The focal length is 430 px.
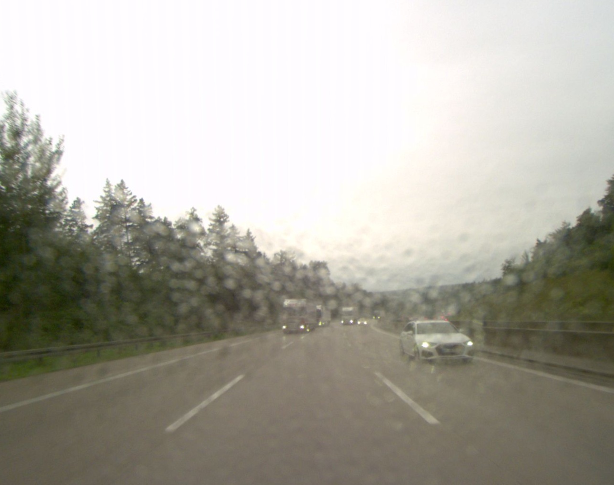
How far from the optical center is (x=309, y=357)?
707 inches

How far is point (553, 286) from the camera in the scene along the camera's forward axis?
7492 cm

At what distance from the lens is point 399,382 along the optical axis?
10.9 meters

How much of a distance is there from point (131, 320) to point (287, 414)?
90.5 ft

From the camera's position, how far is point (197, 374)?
13167mm

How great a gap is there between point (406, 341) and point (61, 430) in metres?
12.7

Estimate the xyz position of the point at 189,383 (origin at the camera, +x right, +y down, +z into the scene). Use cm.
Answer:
(-321, 383, 1122)

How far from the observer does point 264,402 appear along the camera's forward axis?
27.3 feet

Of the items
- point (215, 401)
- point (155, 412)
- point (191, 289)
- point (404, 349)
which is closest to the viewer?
point (155, 412)

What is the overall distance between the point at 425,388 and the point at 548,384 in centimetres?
299

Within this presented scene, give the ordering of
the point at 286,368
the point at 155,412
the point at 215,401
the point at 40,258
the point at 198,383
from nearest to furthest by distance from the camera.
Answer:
the point at 155,412, the point at 215,401, the point at 198,383, the point at 286,368, the point at 40,258

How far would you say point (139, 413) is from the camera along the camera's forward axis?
7.60 meters

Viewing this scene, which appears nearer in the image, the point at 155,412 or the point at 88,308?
the point at 155,412

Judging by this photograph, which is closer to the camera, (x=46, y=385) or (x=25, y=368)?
(x=46, y=385)

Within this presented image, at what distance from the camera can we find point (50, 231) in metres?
21.9

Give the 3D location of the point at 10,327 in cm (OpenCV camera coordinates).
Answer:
(-1312, 380, 1880)

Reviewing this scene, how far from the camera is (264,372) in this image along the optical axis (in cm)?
1334

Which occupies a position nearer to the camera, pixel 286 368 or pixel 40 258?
pixel 286 368

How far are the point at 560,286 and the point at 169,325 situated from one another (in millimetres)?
64602

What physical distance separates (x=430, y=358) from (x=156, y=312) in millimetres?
25862

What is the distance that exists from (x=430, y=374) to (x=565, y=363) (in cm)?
361

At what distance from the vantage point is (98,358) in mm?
18737

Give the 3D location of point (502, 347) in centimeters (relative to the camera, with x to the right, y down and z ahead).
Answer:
(717, 390, 1543)
